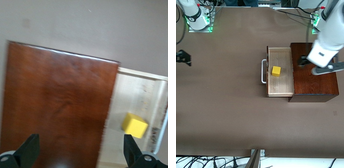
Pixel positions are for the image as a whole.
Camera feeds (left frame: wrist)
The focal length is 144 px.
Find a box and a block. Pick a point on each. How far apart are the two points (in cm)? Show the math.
Box: at (56, 109), depth ≈ 34.4 cm
Block: at (134, 125), depth ≈ 39.8 cm
Difference across the image ≈ 20.9 cm
Depth difference = 39.8 - 34.4 = 5.4 cm
Distance = √(difference across the image² + depth difference²) = √(20.9² + 5.4²) = 21.6 cm
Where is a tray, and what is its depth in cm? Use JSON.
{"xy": [138, 98], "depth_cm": 44.0}
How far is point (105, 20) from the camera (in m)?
0.510
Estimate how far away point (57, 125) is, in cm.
35.1
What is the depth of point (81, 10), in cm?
50.2
